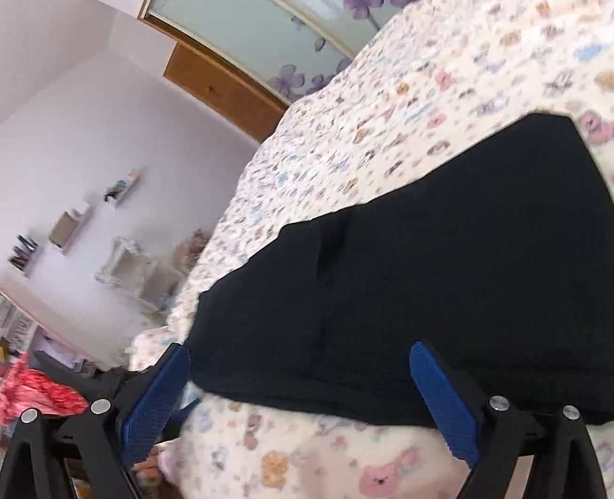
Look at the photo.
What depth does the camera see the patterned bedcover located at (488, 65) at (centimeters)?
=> 26.9cm
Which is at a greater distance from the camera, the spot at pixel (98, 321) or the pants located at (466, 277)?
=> the spot at pixel (98, 321)
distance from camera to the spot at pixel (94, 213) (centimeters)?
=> 202.3cm
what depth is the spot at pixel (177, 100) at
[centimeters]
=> 294.2cm
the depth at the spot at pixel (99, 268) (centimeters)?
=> 193.0cm
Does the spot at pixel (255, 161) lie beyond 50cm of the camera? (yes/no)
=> yes
